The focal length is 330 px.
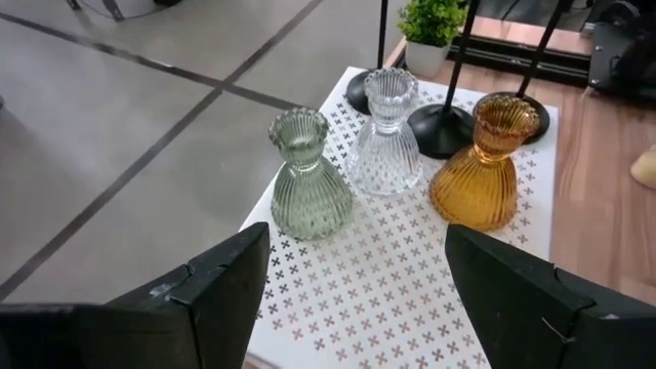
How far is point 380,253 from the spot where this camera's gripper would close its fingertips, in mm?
149

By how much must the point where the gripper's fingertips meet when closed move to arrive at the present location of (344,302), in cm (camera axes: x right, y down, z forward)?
(0.0, 6.2, 12.2)

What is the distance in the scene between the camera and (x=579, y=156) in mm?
486

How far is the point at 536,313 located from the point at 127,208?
1.77m

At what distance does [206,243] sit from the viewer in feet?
4.56

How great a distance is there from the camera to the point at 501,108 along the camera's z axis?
0.700ft

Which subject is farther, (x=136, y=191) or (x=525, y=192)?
(x=136, y=191)

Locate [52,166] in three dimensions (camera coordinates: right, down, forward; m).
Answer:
(-1.476, -0.110, 1.744)

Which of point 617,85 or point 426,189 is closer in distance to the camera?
point 426,189

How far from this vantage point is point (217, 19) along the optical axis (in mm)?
2577

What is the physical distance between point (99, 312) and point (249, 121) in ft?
6.21

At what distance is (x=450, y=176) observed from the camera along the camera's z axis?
10.02 inches

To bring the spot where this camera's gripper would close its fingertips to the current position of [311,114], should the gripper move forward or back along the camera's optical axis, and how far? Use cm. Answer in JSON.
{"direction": "forward", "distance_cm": 11.5}

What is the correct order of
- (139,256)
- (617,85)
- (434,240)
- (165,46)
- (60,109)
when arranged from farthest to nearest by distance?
(165,46) → (60,109) → (139,256) → (617,85) → (434,240)

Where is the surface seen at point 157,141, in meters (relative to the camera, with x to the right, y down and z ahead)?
(-0.942, -0.247, 1.797)

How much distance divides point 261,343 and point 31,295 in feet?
5.30

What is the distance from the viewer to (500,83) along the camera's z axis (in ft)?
1.96

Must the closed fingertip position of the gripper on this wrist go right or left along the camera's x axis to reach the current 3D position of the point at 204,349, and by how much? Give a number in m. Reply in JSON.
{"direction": "left", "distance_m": 0.034}

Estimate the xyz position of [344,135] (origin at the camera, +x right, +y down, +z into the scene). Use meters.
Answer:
(0.014, -0.051, 0.330)

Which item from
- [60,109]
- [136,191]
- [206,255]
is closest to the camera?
[206,255]

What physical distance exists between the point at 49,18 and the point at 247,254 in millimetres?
3871

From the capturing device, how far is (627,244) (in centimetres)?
39.9

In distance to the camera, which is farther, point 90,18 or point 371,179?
point 90,18

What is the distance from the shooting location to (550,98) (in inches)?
22.15

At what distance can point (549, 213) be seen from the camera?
26.1 centimetres

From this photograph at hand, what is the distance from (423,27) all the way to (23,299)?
67.79 inches

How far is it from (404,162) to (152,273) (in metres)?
1.36
